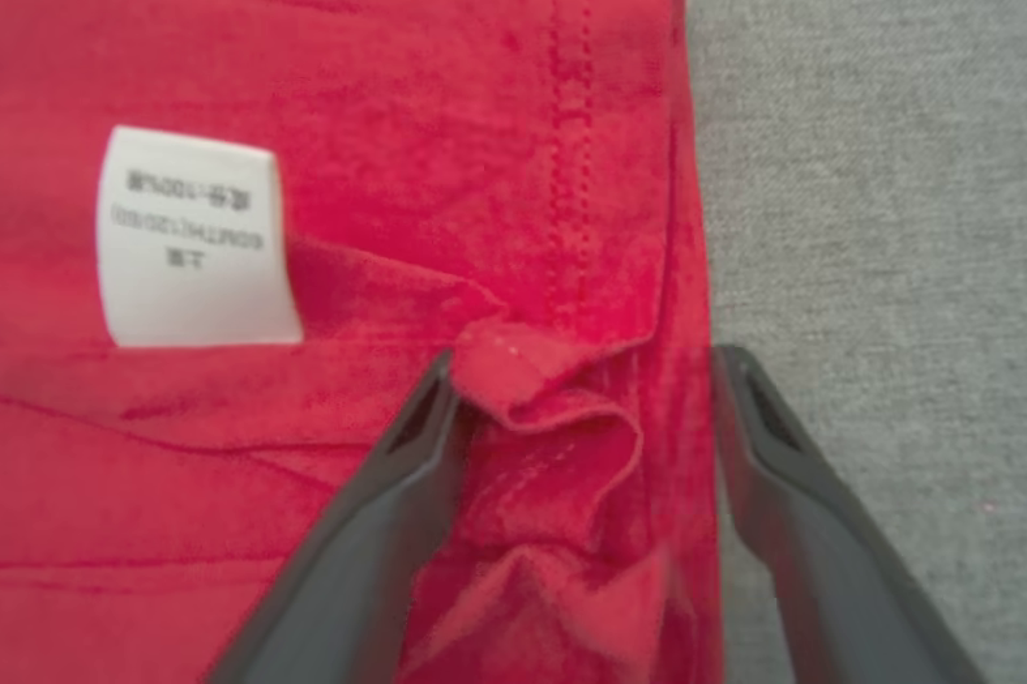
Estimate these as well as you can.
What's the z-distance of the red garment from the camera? 10 cm.
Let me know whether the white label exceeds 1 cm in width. Yes.
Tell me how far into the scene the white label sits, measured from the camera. 9 cm.
